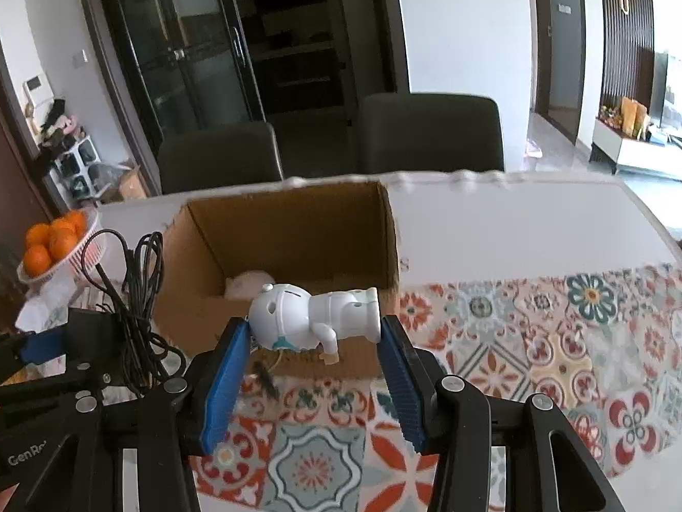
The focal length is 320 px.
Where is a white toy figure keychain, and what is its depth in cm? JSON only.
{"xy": [288, 318], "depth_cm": 10.8}
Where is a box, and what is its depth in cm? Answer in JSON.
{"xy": [317, 237], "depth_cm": 37.5}
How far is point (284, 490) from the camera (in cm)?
23.1
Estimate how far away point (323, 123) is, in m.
2.920
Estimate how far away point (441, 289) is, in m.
0.383
